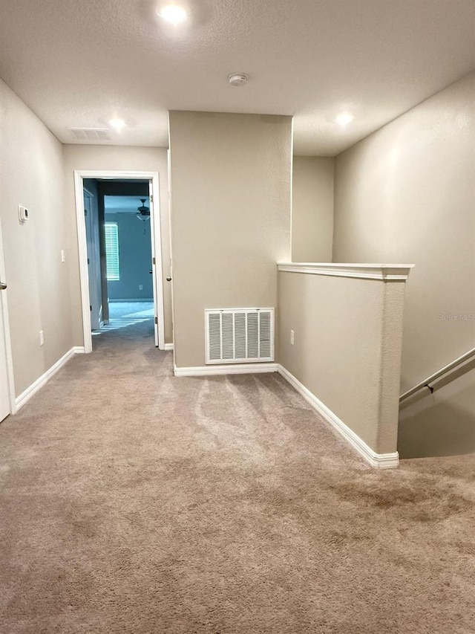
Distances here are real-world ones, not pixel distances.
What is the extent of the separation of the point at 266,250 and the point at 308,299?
3.02 feet

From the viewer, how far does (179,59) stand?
251 cm

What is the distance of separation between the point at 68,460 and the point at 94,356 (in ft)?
8.18

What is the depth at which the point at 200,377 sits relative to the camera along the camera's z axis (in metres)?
3.63

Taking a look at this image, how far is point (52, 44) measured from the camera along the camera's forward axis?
7.62 ft

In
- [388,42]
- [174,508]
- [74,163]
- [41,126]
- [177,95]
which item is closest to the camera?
[174,508]

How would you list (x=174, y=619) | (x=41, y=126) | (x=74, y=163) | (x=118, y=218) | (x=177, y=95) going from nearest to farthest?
1. (x=174, y=619)
2. (x=177, y=95)
3. (x=41, y=126)
4. (x=74, y=163)
5. (x=118, y=218)

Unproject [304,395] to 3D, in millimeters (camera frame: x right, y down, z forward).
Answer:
(509, 590, 3051)

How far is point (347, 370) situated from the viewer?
231 cm

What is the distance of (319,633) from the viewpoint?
1138 mm

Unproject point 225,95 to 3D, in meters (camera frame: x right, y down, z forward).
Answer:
(-0.09, -1.69, 3.07)

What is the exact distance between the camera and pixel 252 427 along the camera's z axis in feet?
8.39

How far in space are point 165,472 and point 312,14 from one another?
244cm

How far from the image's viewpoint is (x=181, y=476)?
1975mm

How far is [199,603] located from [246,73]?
2909 mm

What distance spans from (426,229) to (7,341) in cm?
323

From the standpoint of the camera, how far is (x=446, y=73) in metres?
2.70

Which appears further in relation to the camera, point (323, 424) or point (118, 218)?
point (118, 218)

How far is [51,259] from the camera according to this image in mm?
3873

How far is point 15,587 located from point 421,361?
10.1 feet

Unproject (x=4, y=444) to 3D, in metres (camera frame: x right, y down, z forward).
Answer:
(-1.36, 0.74, 2.35)

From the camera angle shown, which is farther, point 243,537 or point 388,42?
point 388,42

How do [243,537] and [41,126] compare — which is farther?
[41,126]
